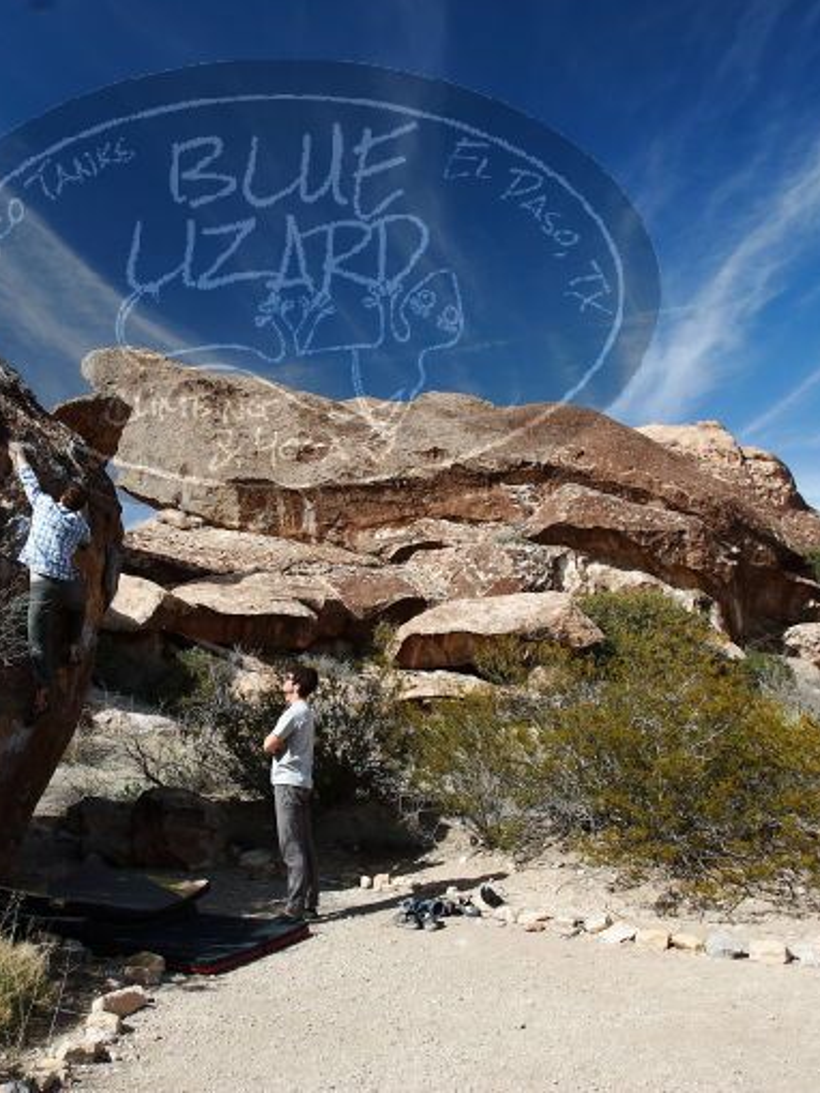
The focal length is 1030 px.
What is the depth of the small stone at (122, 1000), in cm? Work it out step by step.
Edges: (94, 1009), (147, 991)
Physical size: about 21.2 cm
Size in pixels = sqrt((147 - 94)^2 + (1009 - 991)^2) = 56 px
Distance = focal length * physical size / size in pixels = 1030 * 21.2 / 56 = 389.9 cm
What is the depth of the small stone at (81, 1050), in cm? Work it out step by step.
Edges: (53, 1054), (110, 1053)
Physical size: about 18.5 cm
Size in pixels = sqrt((110 - 53)^2 + (1054 - 1053)^2) = 57 px
Distance = focal length * physical size / size in pixels = 1030 * 18.5 / 57 = 334.3 cm
